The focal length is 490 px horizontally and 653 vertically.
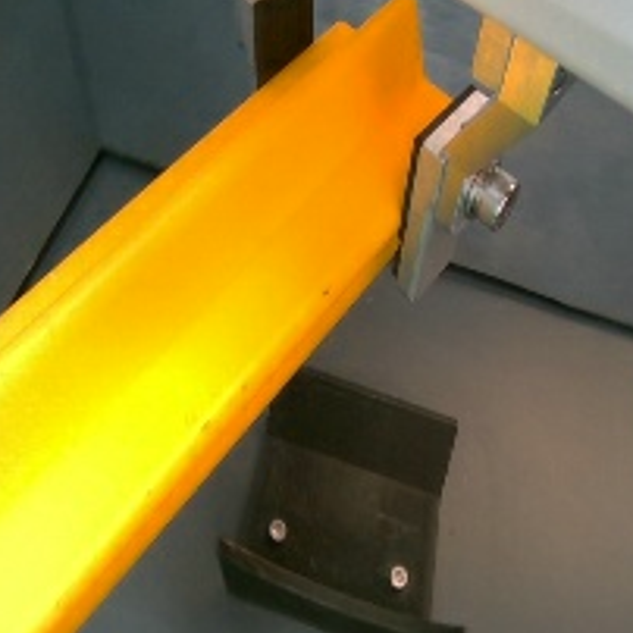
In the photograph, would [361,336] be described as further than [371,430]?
Yes

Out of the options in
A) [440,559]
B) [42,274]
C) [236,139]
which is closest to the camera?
[236,139]

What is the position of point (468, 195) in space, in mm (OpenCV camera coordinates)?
(35, -21, 113)

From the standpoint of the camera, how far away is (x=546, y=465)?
0.346 metres

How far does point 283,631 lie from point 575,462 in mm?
218

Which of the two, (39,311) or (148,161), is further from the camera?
(148,161)

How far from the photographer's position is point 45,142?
0.388 m

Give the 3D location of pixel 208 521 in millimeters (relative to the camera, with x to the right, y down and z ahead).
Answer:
(-68, 97, 312)

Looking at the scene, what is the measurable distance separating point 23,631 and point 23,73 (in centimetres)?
38.3

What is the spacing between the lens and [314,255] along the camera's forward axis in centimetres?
12.2

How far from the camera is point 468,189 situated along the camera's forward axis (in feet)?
0.370

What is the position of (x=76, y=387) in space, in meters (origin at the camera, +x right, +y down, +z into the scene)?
(-0.052, 0.011, 0.106)

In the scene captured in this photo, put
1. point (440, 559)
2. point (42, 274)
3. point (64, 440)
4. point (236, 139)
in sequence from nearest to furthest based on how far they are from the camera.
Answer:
point (64, 440) < point (236, 139) < point (440, 559) < point (42, 274)

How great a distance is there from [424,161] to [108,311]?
0.076 meters

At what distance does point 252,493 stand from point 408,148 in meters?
0.224

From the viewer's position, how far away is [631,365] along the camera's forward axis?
0.386 m

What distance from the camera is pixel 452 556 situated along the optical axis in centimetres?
31.6

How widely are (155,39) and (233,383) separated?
1.210 feet

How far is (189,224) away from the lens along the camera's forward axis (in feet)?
0.385

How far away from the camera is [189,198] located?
0.391ft

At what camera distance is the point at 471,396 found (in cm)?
36.4

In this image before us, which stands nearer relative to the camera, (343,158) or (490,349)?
(343,158)

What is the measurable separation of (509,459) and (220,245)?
0.950ft
